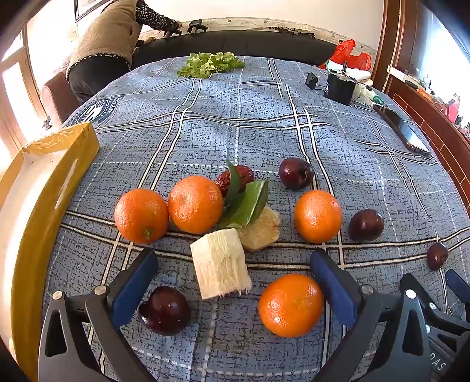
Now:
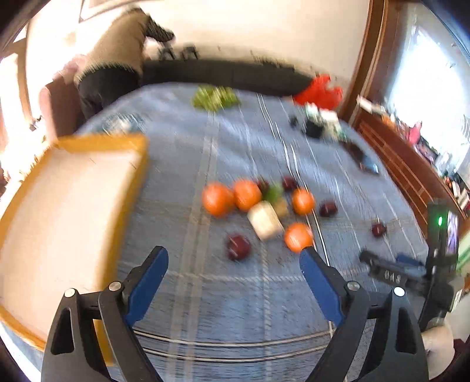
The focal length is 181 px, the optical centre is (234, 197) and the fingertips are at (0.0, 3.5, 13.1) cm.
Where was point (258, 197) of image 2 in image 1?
[212, 208]
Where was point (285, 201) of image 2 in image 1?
[275, 212]
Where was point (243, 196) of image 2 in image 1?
[181, 208]
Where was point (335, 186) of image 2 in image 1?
[378, 176]
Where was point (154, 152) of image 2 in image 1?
[108, 141]
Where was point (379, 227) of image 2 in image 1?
[438, 253]
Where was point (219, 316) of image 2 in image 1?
out of view
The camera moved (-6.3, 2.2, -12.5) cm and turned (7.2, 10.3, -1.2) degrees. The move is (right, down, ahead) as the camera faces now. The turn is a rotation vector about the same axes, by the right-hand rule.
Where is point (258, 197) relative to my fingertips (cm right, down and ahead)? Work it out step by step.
Match in image 1: (212, 208)
Lens distortion: small
With the camera's turn undone = (212, 208) rotated by (-7.2, -10.3, 1.2) degrees = (177, 231)
Disparity in x = 177 − 258 = -81 px
Pixels from centre = 177 − 234 = -57 px
Depth = (focal length × move right − pixels from centre × move ahead) / disparity = (181 × (-6.3) − (-57) × (-12.5)) / (-81) = (-1140.3 − 712.5) / (-81) = -1852.8 / (-81) = 22.9 cm
Right of the camera = (x − centre x) × depth / focal length = (258 − 234) × 22.9 / 181 = 3.0 cm
Down from the camera = (y − centre y) × depth / focal length = (197 − 197) × 22.9 / 181 = 0.0 cm
From the fingertips = (right, down, depth) − fingertips = (3.0, 0.0, 22.9) − (0.0, 3.5, 13.1) = (3.0, -3.5, 9.8) cm
Between the fingers? no
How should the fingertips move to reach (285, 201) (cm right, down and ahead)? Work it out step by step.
Match in image 1: (275, 212)
Lens distortion: small
With the camera's turn undone = (275, 212) rotated by (-7.2, -10.3, 1.2) degrees = (242, 235)
Disparity in x = 242 − 285 = -43 px
Pixels from centre = 242 − 234 = 8 px
Depth = (focal length × move right − pixels from centre × move ahead) / disparity = (181 × (-6.3) − 8 × (-12.5)) / (-43) = (-1140.3 − (-100)) / (-43) = -1040.3 / (-43) = 24.2 cm
Right of the camera ≈ 7.0 cm
Down from the camera ≈ 0.5 cm
From the fingertips = (right, down, depth) − fingertips = (7.0, 0.5, 24.2) − (0.0, 3.5, 13.1) = (7.0, -3.0, 11.1) cm
Between the fingers? no
